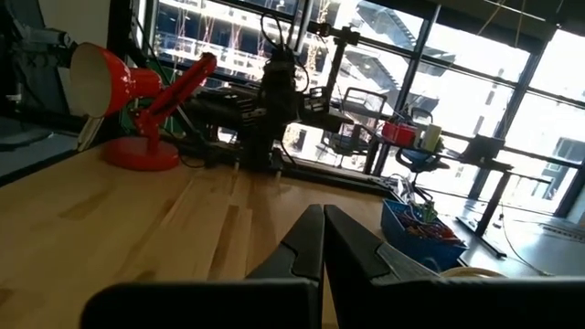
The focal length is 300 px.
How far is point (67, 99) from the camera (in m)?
0.770
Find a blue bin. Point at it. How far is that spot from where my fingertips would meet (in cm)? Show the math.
Where the fingertips would meet: at (326, 216), depth ~ 10.9 cm
Blue bin: at (423, 249), depth ~ 47.5 cm
Forward = object depth - fingertip depth = 47.5 - 10.9 = 36.6 cm
Right of the fingertips ~ 19.3 cm
Down from the fingertips ~ 11.8 cm
Total distance = sqrt(forward**2 + right**2 + down**2) = sqrt(36.6**2 + 19.3**2 + 11.8**2) = 43.0 cm
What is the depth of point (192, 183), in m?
0.595
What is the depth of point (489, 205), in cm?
301.8
